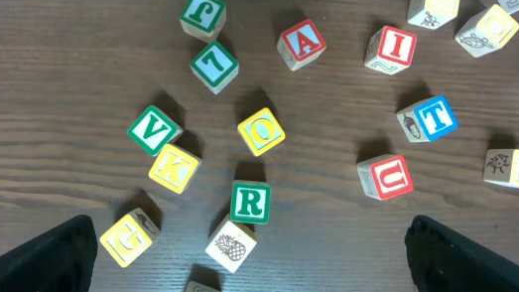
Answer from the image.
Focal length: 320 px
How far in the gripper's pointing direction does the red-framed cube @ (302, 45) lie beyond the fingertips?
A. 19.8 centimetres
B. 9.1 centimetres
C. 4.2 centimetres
A. 19.8 centimetres
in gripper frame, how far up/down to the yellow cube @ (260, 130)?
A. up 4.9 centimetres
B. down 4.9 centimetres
B. down 4.9 centimetres
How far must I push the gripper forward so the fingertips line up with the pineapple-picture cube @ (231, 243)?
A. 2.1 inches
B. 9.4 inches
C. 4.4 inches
C. 4.4 inches
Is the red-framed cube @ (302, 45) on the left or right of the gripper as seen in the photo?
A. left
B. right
B. right
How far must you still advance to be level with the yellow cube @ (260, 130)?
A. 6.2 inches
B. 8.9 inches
A. 6.2 inches
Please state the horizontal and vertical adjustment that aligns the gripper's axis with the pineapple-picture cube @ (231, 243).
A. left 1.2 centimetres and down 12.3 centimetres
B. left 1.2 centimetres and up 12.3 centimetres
A. left 1.2 centimetres and down 12.3 centimetres
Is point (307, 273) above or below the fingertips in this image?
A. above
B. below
B. below
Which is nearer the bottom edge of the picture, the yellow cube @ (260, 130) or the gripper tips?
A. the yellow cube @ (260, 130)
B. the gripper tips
B. the gripper tips
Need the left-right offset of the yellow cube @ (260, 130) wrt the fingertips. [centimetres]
right 1.0 centimetres
